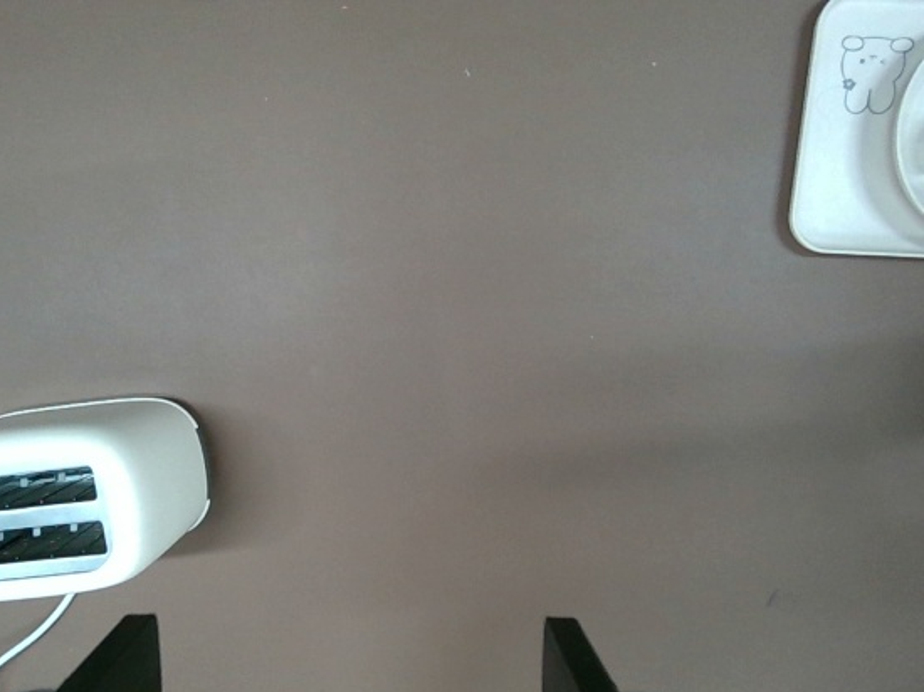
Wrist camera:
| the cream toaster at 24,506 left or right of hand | Left |
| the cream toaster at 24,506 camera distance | 493 millimeters |
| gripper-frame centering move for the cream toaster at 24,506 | Left: 270 millimeters and down: 40 millimeters |
